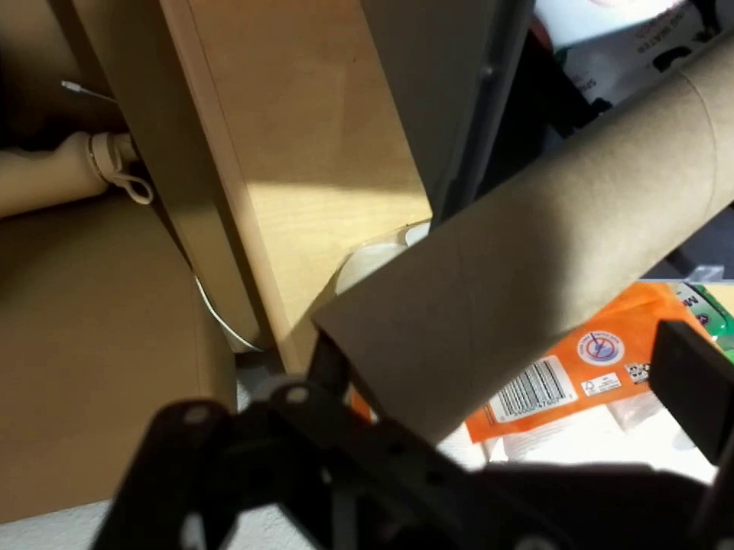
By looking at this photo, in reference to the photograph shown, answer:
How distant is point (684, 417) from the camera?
0.138m

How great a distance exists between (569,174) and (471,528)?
109mm

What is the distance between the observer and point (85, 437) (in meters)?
0.655

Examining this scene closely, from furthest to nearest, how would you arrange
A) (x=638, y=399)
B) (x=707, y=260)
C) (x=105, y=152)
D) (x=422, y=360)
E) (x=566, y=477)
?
(x=105, y=152) > (x=638, y=399) > (x=707, y=260) > (x=422, y=360) > (x=566, y=477)

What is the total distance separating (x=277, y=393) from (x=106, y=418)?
63.5 cm

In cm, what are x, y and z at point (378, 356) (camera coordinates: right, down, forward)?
(0.3, 2.0, 13.6)

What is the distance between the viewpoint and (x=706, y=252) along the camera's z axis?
222mm

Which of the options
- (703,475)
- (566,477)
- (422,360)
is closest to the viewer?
(566,477)

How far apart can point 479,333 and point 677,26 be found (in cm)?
18.2

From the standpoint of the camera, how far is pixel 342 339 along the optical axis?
0.139m

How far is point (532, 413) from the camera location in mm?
423

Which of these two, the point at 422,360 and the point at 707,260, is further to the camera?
the point at 707,260

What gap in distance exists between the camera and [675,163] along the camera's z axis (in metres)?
0.153

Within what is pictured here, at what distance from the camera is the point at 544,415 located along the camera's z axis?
42.0 centimetres

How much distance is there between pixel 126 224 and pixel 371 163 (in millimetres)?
441

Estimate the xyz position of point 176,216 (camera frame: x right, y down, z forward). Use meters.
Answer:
(-0.234, -0.072, 0.703)

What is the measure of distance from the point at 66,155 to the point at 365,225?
0.464 m

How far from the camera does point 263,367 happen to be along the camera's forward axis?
89.9 centimetres

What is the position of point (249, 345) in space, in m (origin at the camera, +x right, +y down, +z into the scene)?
(-0.172, 0.104, 0.837)

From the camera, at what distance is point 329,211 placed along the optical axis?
1.997 ft

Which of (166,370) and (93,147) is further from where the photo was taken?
(93,147)

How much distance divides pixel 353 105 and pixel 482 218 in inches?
16.26

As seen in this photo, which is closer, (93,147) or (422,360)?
(422,360)
